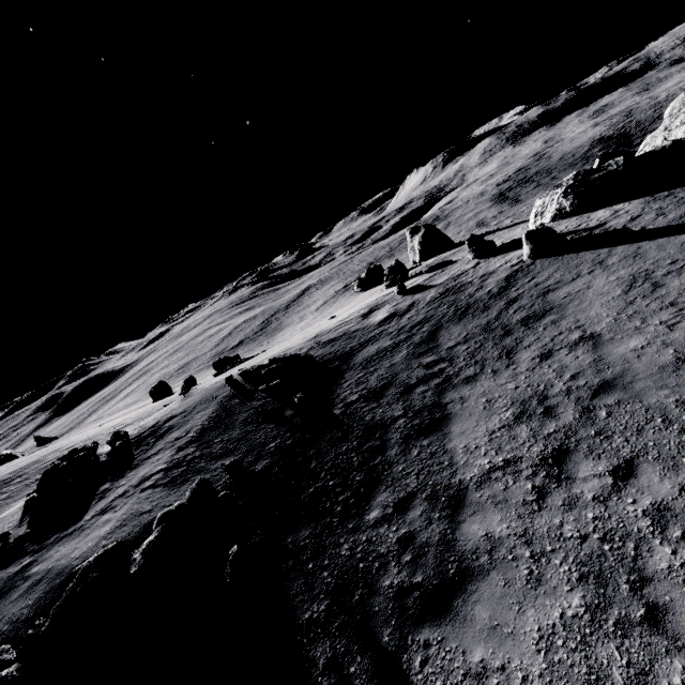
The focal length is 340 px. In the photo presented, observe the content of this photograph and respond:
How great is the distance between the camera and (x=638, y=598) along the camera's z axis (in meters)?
4.58

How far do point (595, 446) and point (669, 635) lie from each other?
3070mm

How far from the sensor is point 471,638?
16.6ft

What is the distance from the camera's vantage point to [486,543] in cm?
611

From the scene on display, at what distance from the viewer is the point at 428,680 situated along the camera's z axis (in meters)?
4.89

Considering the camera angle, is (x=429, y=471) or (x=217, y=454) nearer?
(x=429, y=471)

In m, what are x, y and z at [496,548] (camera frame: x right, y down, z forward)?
(2.67, 3.59, 5.96)

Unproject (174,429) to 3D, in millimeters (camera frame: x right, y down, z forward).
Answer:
(-7458, 3884, 15250)

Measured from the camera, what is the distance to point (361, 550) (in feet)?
22.8

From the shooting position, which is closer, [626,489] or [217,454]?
[626,489]

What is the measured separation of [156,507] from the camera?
1027 centimetres

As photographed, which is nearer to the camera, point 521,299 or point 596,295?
point 596,295

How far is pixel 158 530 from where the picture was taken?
849cm

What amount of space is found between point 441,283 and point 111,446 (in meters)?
18.7

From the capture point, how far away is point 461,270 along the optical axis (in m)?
20.0

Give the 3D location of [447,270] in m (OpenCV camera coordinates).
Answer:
(6.72, -4.61, 21.84)

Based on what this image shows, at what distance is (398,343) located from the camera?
14.6 m

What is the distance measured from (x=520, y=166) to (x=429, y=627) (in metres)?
92.9

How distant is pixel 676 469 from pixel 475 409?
3.97 m

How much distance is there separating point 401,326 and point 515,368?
6815 millimetres

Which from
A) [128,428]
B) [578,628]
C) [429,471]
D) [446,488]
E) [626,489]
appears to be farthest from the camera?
[128,428]

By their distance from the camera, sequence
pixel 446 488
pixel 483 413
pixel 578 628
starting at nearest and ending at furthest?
pixel 578 628 → pixel 446 488 → pixel 483 413

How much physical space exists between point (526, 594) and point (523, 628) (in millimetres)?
459
